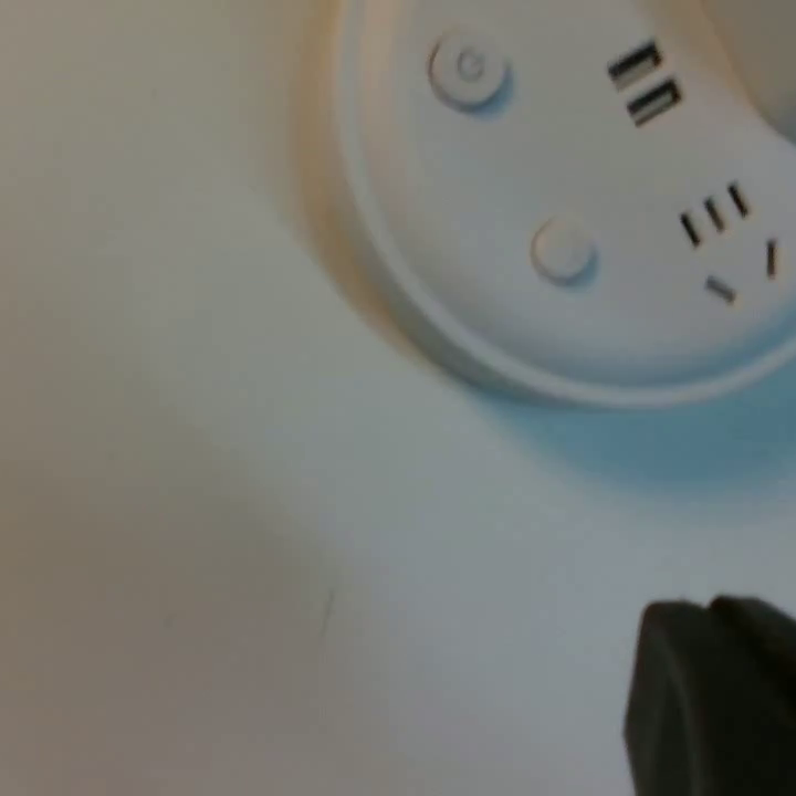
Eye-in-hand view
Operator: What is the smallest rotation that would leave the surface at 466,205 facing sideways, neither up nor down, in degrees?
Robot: about 87 deg
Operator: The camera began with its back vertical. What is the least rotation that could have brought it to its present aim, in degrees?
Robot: about 77 deg
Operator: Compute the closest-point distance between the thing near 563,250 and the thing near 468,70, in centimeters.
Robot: about 3 cm
